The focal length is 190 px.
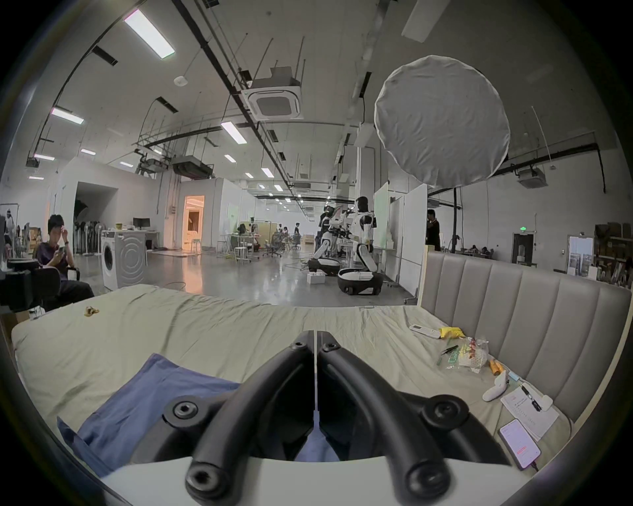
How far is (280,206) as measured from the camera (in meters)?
7.185

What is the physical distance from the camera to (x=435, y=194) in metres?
7.204

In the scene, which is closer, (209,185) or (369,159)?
(369,159)

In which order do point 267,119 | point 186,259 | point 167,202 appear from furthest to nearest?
point 167,202
point 186,259
point 267,119

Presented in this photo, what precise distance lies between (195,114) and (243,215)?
4.198 meters

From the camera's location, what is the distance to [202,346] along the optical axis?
0.503m

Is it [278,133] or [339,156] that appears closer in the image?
[278,133]

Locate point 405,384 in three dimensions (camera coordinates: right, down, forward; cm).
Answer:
(24.5, 36.4, 39.5)

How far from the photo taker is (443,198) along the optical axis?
7050 mm

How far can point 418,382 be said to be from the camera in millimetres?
398

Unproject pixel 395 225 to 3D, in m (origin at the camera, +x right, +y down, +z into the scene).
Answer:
(1.613, -0.568, 3.609)

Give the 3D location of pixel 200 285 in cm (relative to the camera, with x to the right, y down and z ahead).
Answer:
(-198.0, 55.5, 277.9)

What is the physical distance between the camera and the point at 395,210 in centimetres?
360.1

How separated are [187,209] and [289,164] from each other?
15.922 feet

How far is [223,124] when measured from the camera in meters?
3.298

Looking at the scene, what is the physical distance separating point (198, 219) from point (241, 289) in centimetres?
524.7

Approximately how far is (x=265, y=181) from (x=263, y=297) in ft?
21.010

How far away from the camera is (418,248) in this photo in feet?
8.263

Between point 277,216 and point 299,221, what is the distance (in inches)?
35.80

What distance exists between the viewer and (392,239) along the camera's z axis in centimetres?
370.3

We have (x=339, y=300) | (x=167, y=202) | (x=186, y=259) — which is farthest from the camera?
(x=167, y=202)

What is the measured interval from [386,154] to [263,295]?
19.509ft

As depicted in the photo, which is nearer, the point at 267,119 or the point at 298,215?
the point at 267,119
